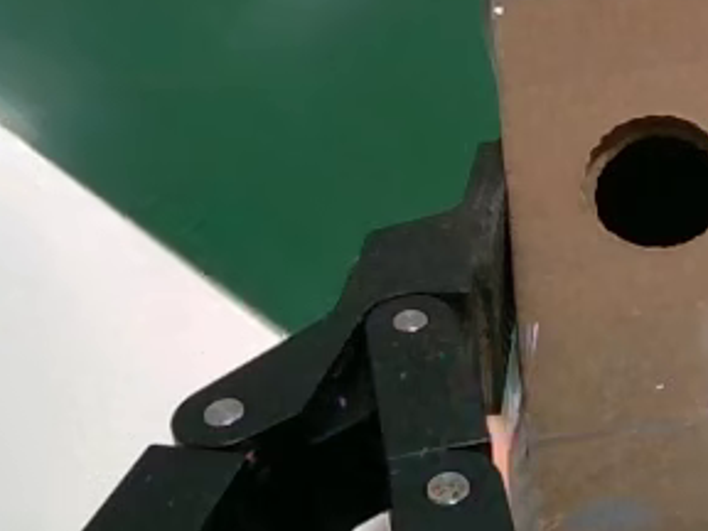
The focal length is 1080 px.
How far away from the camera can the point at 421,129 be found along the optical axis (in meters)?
0.800

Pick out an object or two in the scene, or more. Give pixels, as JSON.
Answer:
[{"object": "box", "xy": [669, 8]}]

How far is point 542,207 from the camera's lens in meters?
0.144

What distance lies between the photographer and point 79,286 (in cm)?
70.3

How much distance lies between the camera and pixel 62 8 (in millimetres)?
812

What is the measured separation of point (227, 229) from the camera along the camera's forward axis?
2.434ft

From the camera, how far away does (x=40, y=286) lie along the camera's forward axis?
70.0cm

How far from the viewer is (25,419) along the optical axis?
660 millimetres

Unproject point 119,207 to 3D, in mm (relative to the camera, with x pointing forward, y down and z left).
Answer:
(740, -39, 143)

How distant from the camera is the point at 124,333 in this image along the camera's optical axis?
69.3 cm

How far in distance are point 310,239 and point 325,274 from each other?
27mm

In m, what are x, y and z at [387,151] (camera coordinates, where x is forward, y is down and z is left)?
(0.786, -0.082, -0.026)
